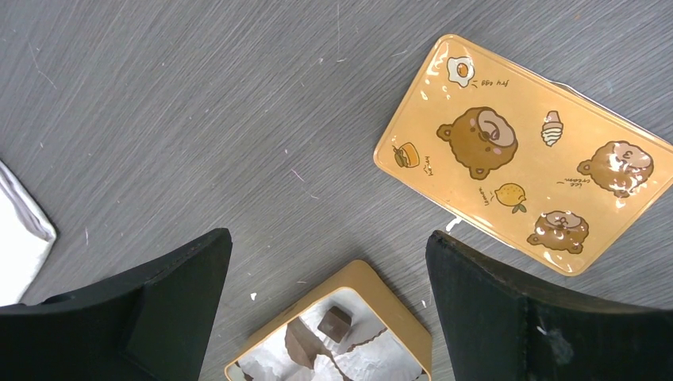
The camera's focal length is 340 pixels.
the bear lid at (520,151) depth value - 25.5 cm
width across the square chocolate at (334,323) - 2.8 cm
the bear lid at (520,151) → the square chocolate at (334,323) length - 22.5 cm
